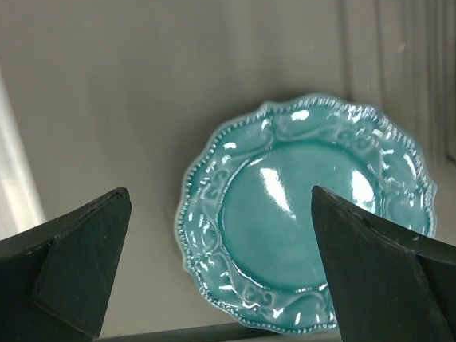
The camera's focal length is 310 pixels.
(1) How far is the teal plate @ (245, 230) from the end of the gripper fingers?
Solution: about 122 mm
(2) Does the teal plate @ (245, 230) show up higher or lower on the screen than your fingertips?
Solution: lower
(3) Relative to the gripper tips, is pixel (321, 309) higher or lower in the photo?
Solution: lower
